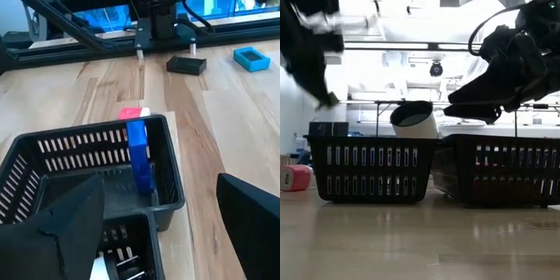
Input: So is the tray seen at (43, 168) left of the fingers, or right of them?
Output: Left
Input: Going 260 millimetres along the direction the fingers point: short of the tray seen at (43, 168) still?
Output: No
